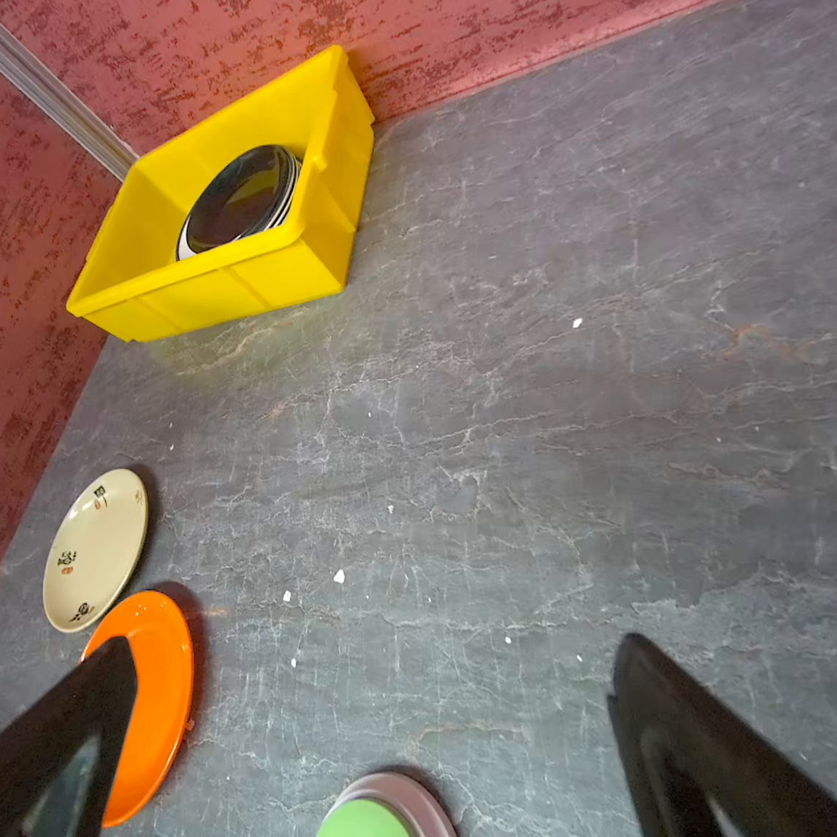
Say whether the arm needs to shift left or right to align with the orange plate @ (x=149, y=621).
Easy: left.
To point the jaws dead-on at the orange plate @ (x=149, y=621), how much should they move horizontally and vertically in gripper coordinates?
Go 18.0 cm to the left and 26.3 cm down.
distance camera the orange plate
That's 41.4 cm.
